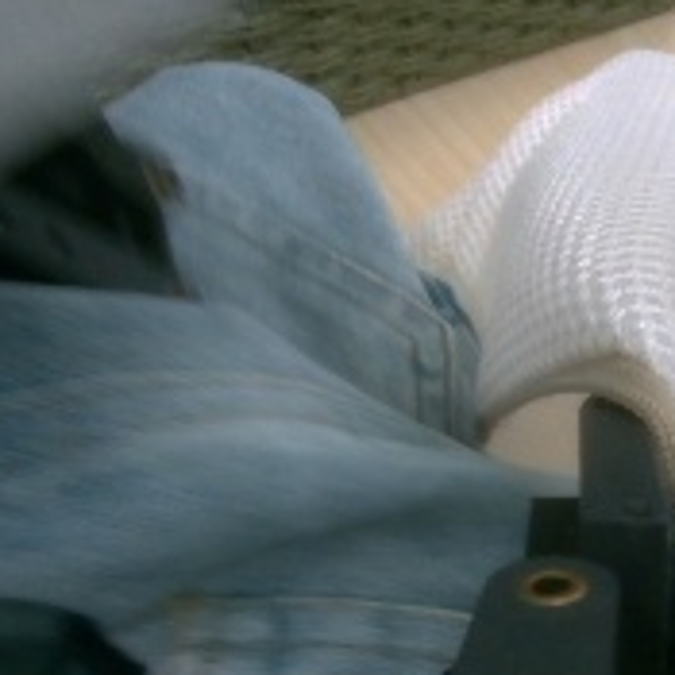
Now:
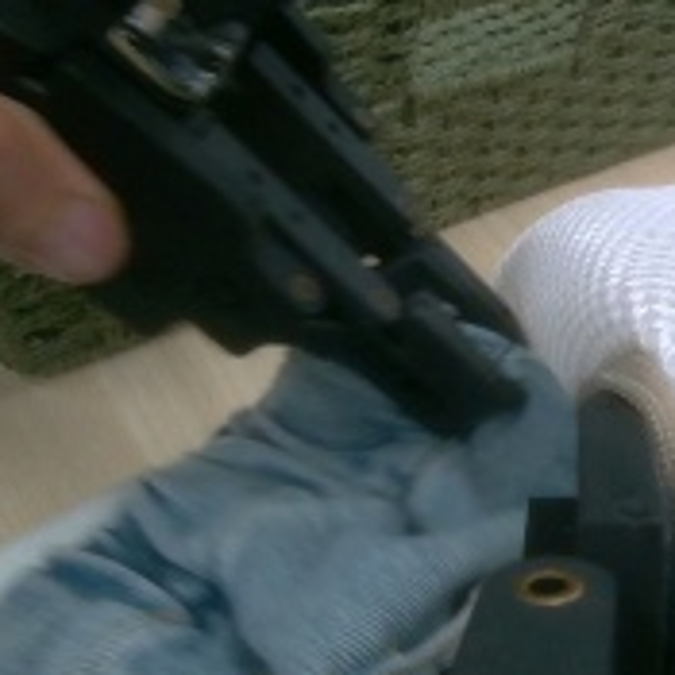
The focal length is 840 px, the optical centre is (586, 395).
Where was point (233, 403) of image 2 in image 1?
hidden
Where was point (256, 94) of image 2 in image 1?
out of view
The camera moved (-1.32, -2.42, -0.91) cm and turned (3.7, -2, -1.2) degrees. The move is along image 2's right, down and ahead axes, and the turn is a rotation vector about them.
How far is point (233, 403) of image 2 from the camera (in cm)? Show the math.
In image 1: hidden, so can't triangulate
Depth by eye ≈ 28.5 cm
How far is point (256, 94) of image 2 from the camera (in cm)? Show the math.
In image 1: out of view, so can't triangulate
Depth by eye ≈ 17.3 cm
